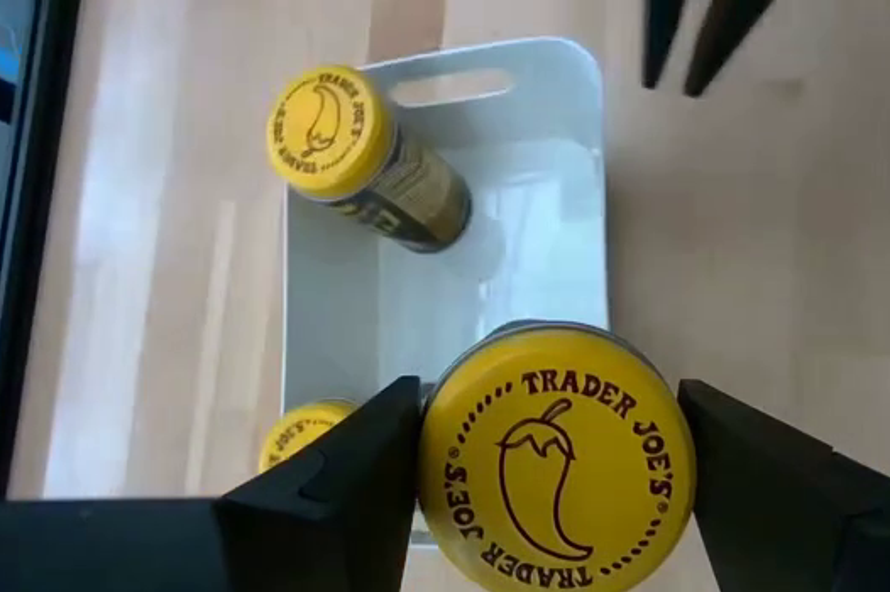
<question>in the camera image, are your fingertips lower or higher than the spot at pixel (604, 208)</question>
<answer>Lower.</answer>
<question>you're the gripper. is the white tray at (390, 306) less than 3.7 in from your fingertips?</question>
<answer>No.</answer>
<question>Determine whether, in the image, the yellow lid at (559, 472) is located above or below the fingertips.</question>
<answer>Below.</answer>
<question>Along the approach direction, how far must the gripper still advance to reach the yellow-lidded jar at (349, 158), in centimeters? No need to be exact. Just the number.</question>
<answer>10</answer>
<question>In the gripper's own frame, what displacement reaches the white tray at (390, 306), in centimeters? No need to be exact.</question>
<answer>6 left / 5 down / 19 forward</answer>
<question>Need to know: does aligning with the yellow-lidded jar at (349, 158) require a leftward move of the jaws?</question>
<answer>Yes.</answer>
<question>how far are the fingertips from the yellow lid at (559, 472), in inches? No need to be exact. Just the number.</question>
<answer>1</answer>
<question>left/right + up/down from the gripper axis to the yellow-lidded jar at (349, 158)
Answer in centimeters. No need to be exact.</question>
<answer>6 left / 4 up</answer>
